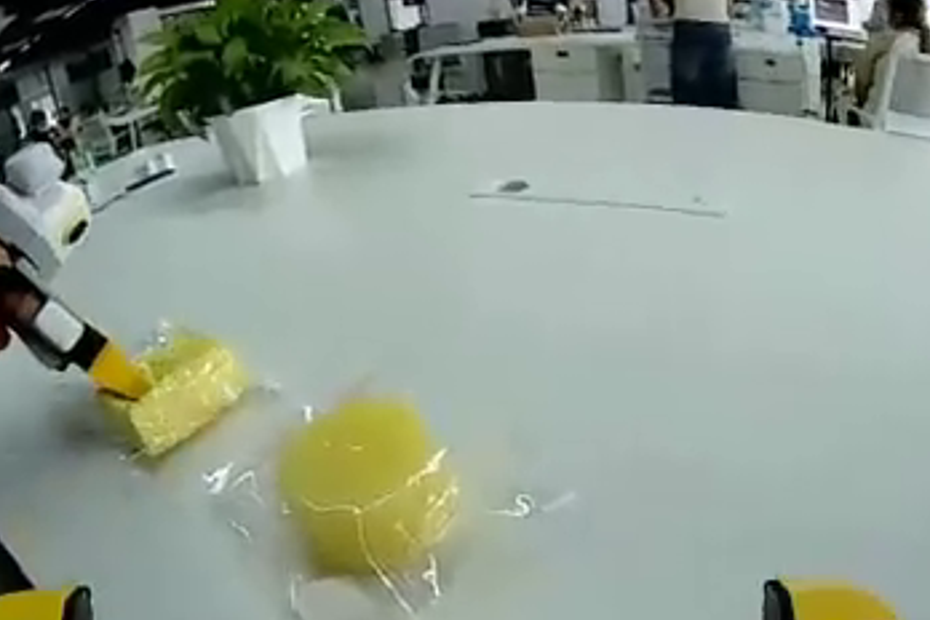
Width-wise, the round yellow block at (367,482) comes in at 0.072 m.
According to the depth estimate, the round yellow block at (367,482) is 0.233 m from the camera.
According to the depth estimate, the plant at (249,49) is 0.736 m from the camera.
